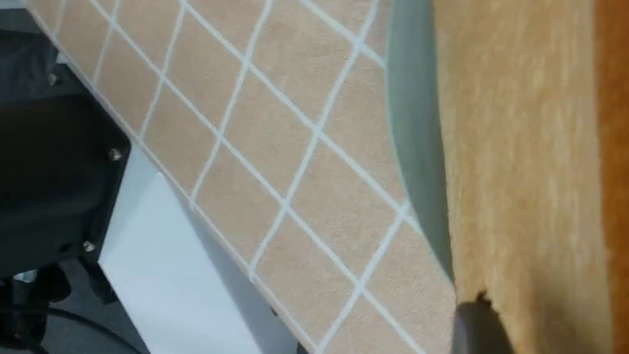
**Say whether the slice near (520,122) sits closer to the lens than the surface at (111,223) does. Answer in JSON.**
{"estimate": true}

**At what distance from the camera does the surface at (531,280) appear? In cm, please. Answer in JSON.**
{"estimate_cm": 11.3}

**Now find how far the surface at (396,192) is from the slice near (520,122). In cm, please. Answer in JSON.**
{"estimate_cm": 14.1}

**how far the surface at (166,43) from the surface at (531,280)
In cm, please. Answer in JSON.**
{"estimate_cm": 26.6}

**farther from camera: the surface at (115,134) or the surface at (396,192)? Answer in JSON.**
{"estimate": "surface at (115,134)"}

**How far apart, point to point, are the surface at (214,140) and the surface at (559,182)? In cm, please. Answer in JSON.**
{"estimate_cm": 24.7}

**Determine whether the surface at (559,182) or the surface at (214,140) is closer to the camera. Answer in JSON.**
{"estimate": "surface at (559,182)"}

